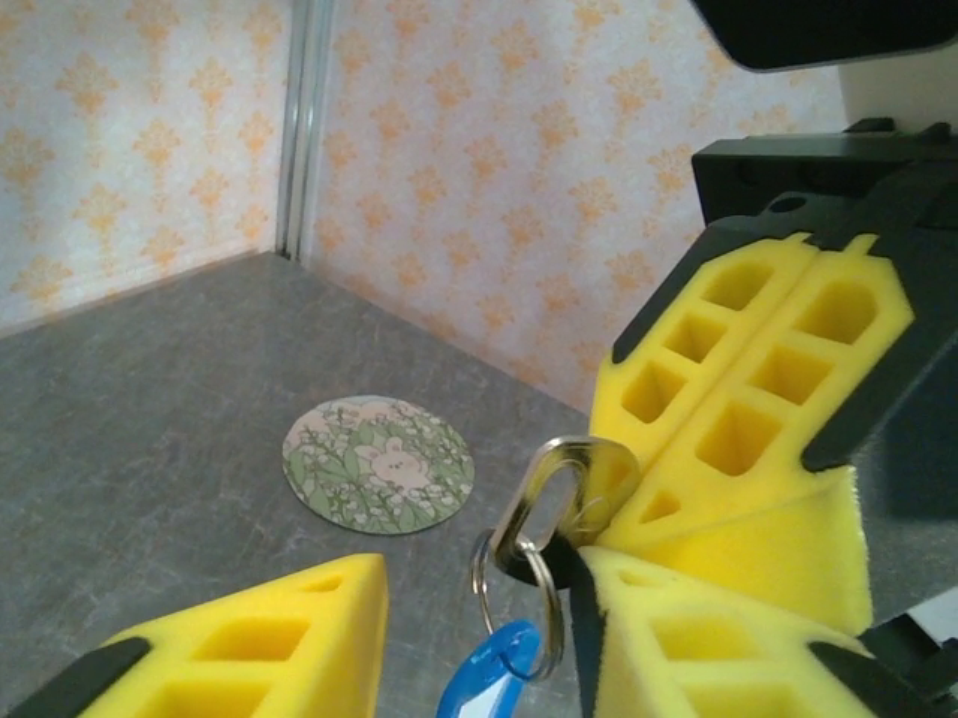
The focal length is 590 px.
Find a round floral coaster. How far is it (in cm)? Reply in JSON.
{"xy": [377, 464], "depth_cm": 54.9}
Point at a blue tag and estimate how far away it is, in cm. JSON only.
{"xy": [484, 688], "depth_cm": 9.5}
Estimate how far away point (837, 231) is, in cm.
9.4
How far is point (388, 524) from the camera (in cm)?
49.7
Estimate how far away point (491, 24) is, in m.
0.653
